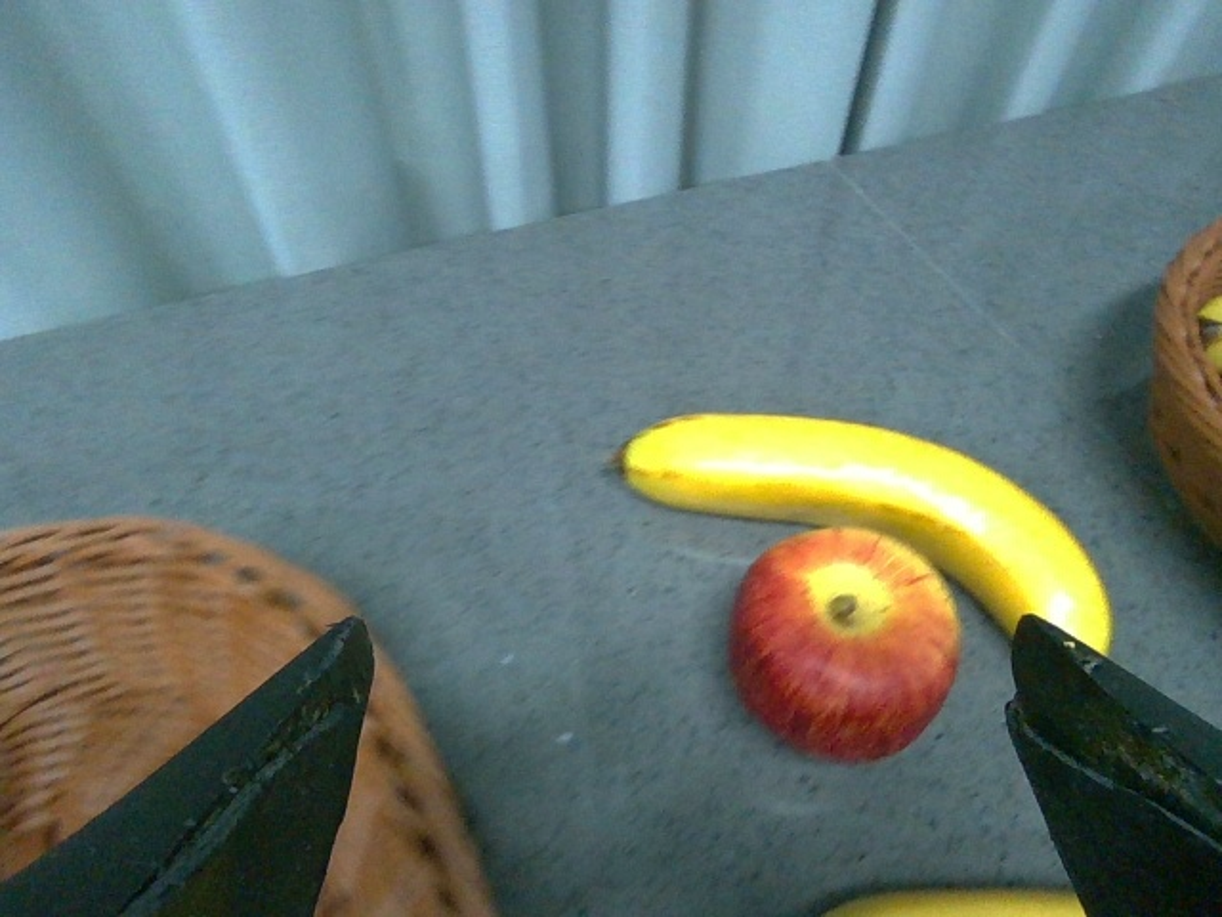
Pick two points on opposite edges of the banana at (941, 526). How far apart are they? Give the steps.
Real size ≈ 16.5 cm
Endpoints: (663, 422), (1103, 587)
Size in the image = √((1103 - 663)² + (587 - 422)²) = 470 px
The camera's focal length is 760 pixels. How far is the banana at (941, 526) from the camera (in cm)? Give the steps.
Distance = focal length · real size / size in the image = 760 · 16.5 / 470 = 26.7 cm
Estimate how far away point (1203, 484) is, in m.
0.286
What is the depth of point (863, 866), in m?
0.233
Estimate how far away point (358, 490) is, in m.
0.321
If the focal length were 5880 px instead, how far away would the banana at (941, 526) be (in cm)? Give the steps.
Distance = focal length · real size / size in the image = 5880 · 16.5 / 470 = 206.4 cm
